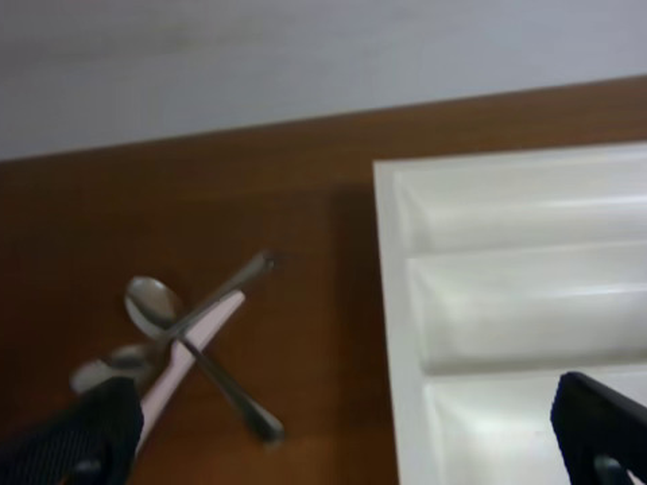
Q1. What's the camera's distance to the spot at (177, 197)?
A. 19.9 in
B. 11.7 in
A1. A

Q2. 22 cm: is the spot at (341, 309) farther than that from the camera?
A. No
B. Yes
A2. B

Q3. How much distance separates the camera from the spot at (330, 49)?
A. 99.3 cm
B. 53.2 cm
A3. B

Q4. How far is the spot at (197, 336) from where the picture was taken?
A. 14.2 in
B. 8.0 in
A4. A

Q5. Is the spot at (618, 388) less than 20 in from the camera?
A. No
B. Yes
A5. B

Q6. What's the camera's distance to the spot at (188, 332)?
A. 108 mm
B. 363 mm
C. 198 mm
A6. B

